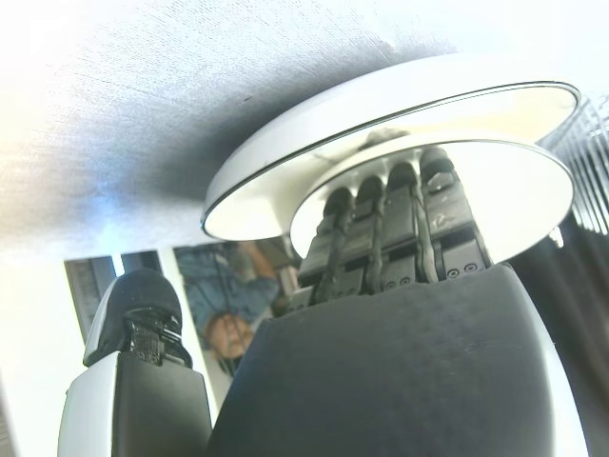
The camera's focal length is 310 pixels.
| camera proximity the surface at [18, 100] vs the surface at [53, 183] | the surface at [18, 100] |
| farther from viewpoint the surface at [88, 168] vs the surface at [121, 29] | the surface at [88, 168] |
| the surface at [35, 166] depth (from camera) | 0.11 m |
| the surface at [109, 89] camera distance | 0.09 m |
| lens-to-surface at [281, 77] distance | 0.11 m |
